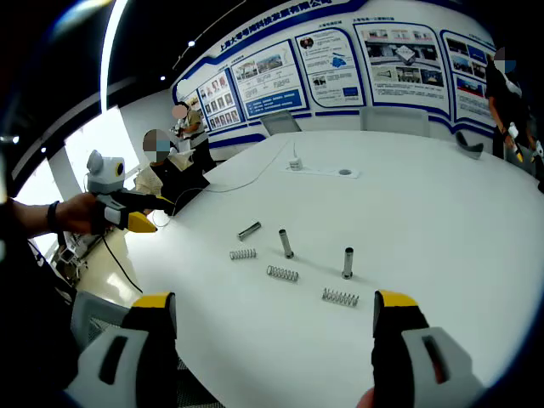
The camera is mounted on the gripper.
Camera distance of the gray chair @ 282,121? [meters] 1.654 meters
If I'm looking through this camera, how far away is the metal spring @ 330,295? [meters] 0.222 meters
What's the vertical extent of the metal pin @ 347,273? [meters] 0.057 meters
